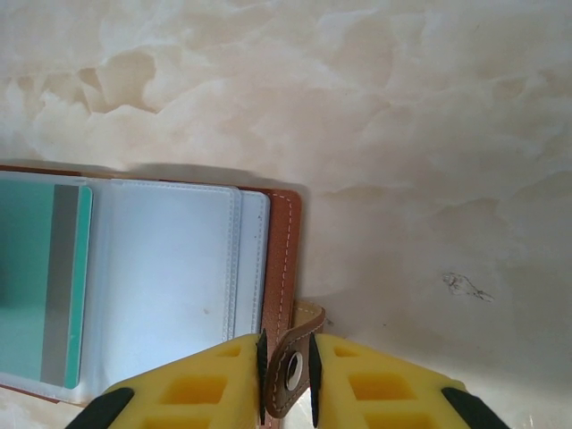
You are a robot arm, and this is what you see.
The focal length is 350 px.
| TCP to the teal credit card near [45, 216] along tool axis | 3 inches |
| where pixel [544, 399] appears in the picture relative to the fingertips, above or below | Below |
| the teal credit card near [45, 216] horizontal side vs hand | Left |
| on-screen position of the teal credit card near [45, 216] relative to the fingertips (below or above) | Above |
